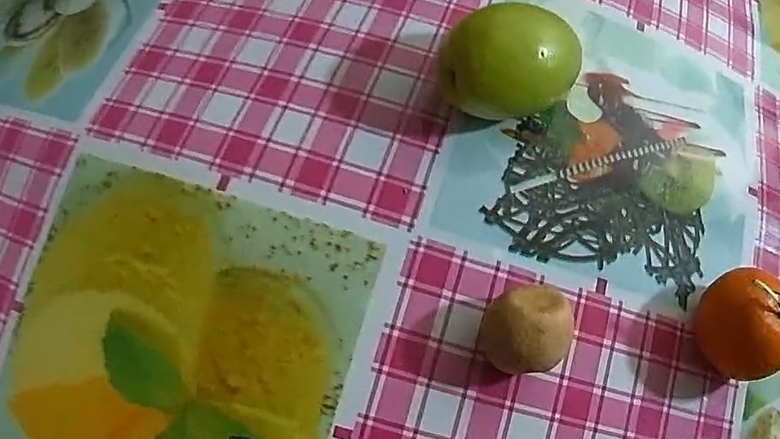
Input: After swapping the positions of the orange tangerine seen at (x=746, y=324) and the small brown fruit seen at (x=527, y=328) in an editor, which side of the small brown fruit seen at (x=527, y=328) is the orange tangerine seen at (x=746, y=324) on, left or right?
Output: left
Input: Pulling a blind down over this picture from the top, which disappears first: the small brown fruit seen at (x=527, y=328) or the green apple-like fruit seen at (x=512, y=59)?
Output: the green apple-like fruit
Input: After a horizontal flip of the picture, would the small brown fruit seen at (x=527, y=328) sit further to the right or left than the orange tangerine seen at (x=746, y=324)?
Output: right
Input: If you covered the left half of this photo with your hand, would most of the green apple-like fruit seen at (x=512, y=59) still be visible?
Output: yes
